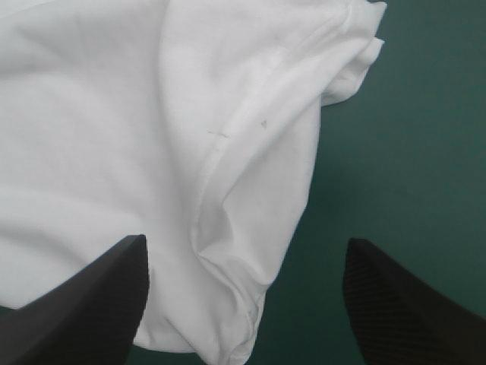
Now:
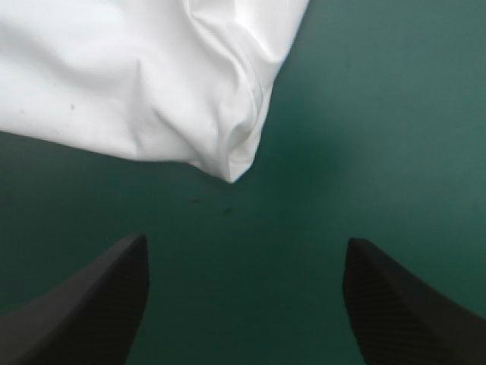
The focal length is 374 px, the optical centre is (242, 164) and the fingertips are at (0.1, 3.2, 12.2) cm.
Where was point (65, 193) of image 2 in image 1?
out of view
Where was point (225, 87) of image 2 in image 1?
[226, 307]
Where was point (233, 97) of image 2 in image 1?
[232, 319]
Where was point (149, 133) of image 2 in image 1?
[160, 332]
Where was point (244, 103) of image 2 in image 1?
[241, 326]
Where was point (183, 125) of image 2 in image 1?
[190, 336]
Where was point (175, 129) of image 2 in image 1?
[183, 336]
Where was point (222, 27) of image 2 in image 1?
[222, 265]
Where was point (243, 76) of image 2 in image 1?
[241, 301]
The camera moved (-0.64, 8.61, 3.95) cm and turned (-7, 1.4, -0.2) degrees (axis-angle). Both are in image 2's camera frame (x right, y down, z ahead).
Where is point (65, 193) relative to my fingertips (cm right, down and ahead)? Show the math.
Match in image 1: out of view, so can't triangulate
Estimated depth ≈ 22.0 cm
Right of the camera = (x - centre x) · depth / focal length = (65 - 242) · 22.0 / 374 = -10.4 cm
Down from the camera = (y - centre y) · depth / focal length = (193 - 164) · 22.0 / 374 = 1.7 cm
Offset = (right, down, depth) - fingertips = (-10.4, 1.7, 22.0) - (0.1, 3.2, 12.2) = (-10.5, -1.5, 9.8) cm
Between the fingers? no
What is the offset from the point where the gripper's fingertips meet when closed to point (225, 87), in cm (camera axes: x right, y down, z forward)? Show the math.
Match in image 1: (226, 307)
Lens distortion: small
Corrected for the turn = (226, 307) rotated by (7, -1.4, 0.2) degrees = (217, 257)
Disparity in y = 257 - 87 = 170 px
Pixels from centre = 257 - 164 = 93 px
Depth = (focal length · move down - pixels from centre · move ahead) / disparity = (374 · 8.61 - 93 · 3.95) / 170 = (3220.14 - 367.35) / 170 = 2852.79 / 170 = 16.8 cm
Right of the camera = (x - centre x) · depth / focal length = (225 - 242) · 16.8 / 374 = -0.8 cm
Down from the camera = (y - centre y) · depth / focal length = (87 - 164) · 16.8 / 374 = -3.5 cm
Offset = (right, down, depth) - fingertips = (-0.8, -3.5, 16.8) - (0.1, 3.2, 12.2) = (-0.9, -6.7, 4.6) cm
Between the fingers? no
